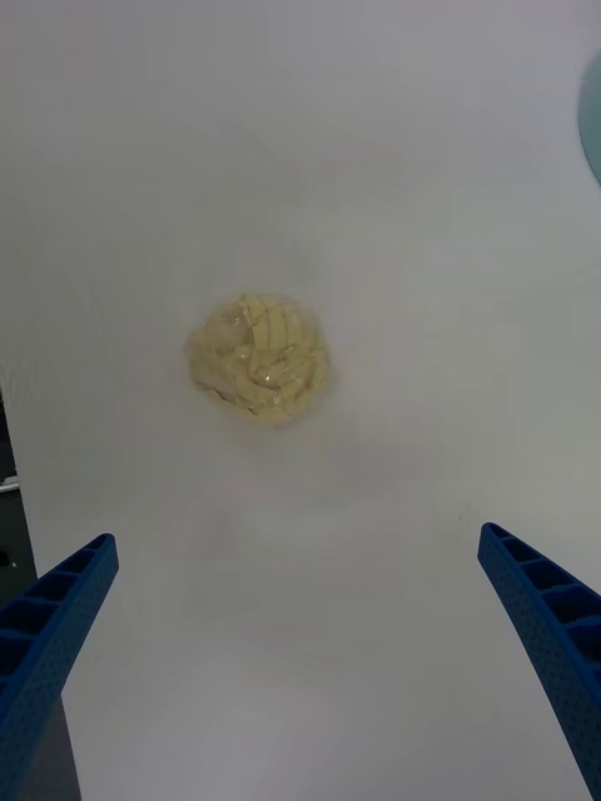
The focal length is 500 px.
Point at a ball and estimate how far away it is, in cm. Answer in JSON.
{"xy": [259, 357], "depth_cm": 21.8}
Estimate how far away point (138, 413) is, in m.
0.265
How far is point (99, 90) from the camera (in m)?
0.275
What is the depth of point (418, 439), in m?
0.281
